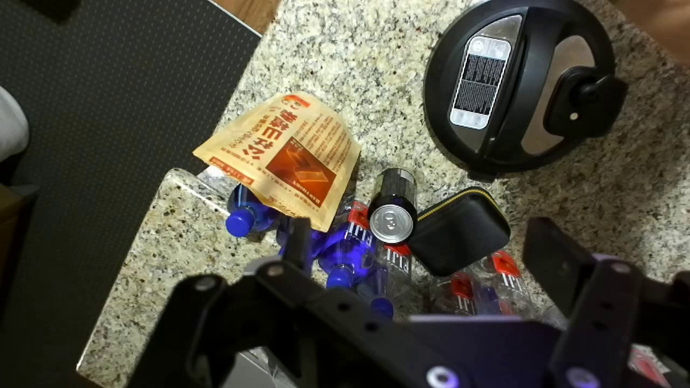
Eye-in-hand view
If a curtain were drawn across the photo starting from the right edge, would the lid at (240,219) be hidden before the centre is?
Options: no | yes
Answer: no
If a label said the black case at (461,233) is shorter than the lid, would the label be inaccurate?
Options: no | yes
Answer: yes
If x were measured leftward from the right edge, which of the lid and the image centre would have the higher x, the object or the centre?
Options: the centre | the object
Answer: the object
